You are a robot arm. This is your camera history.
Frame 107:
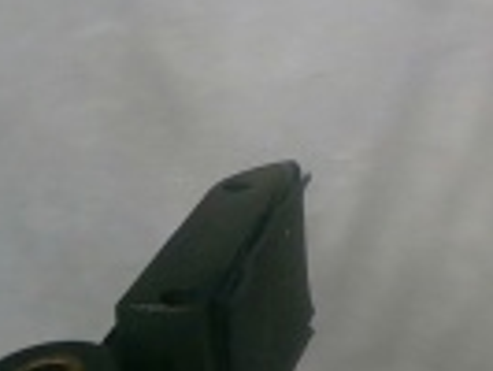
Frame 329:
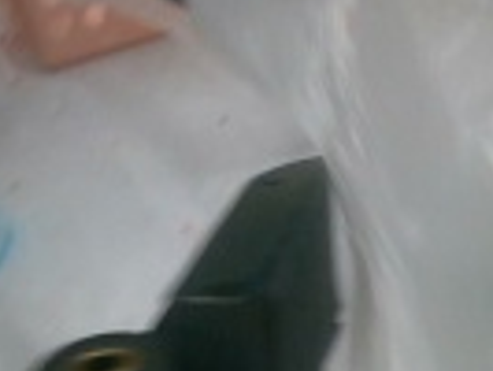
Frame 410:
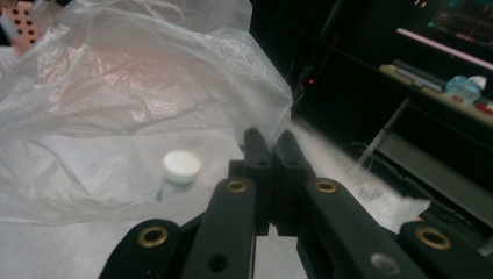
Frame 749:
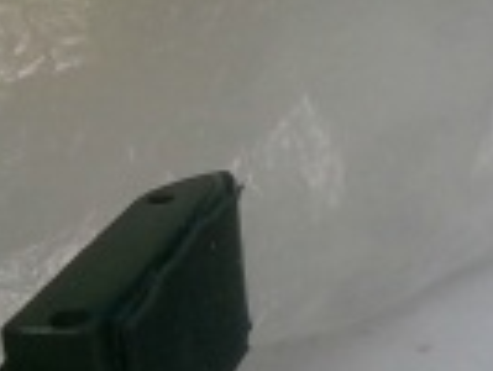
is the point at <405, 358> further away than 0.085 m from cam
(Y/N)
Y

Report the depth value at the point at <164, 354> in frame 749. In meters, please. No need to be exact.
Estimated at 0.08 m.

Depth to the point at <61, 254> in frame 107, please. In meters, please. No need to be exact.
The depth is 0.16 m.

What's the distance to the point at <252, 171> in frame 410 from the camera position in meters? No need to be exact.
The point at <252, 171> in frame 410 sits about 0.08 m away.

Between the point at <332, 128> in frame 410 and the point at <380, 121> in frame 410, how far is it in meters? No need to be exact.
They're about 0.40 m apart.

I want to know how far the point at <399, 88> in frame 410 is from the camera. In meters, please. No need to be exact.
Close to 0.97 m.

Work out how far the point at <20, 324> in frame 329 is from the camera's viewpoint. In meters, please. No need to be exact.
Somewhere near 0.29 m.

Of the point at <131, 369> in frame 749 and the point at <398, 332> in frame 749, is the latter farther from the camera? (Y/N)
Y

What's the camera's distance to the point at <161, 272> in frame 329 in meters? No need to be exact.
The camera is 0.30 m from the point at <161, 272> in frame 329.

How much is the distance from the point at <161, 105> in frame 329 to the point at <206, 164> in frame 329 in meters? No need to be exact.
Around 0.04 m.

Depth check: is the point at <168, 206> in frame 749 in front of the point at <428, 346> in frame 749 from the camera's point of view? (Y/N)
Y

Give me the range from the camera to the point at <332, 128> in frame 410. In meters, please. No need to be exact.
Estimated at 1.91 m.

